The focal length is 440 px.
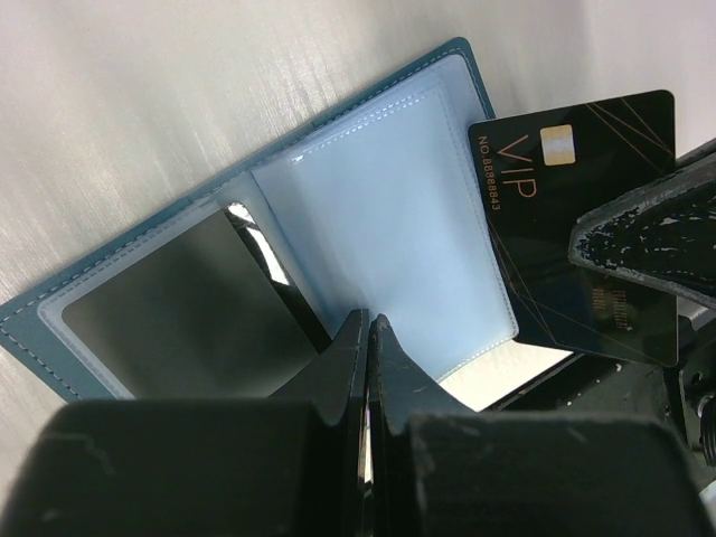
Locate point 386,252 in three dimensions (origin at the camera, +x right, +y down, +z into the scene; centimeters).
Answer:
(0.7, -0.6, 14.4)

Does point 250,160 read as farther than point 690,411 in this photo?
No

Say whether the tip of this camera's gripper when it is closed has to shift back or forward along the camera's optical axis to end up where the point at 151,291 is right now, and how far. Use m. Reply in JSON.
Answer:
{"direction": "back", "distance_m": 0.026}

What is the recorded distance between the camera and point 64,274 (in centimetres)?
11.7

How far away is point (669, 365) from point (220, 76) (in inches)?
6.19

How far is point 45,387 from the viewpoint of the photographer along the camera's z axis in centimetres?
12.3

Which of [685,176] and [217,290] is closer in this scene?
[685,176]

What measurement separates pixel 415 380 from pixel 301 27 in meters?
0.10

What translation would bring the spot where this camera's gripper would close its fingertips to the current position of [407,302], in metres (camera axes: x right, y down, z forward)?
(0.014, -0.008, 0.003)

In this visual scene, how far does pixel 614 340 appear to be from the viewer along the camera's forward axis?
0.14 metres

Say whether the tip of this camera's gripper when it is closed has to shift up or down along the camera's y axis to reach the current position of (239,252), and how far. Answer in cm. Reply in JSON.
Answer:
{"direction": "up", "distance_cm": 2.4}

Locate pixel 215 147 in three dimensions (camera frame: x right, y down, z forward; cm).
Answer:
(-4.2, -3.5, 12.3)

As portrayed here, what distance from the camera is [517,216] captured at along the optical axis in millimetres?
142

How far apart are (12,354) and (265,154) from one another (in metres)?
0.09

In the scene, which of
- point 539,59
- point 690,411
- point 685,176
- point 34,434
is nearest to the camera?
point 685,176

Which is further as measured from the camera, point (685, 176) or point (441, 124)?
point (441, 124)

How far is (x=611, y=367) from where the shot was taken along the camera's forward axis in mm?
206

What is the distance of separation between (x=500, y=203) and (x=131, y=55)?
0.376ft

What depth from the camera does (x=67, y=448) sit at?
0.03m

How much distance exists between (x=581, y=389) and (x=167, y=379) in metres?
0.18

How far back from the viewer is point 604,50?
6.37 inches

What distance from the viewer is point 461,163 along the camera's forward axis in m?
0.14

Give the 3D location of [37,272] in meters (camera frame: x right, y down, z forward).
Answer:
(-0.087, 0.001, 0.115)

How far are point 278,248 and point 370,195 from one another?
0.109 feet

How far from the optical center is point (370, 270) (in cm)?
14.4

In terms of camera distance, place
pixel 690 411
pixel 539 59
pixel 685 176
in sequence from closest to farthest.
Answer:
pixel 685 176, pixel 539 59, pixel 690 411

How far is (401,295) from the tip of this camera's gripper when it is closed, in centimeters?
1.6
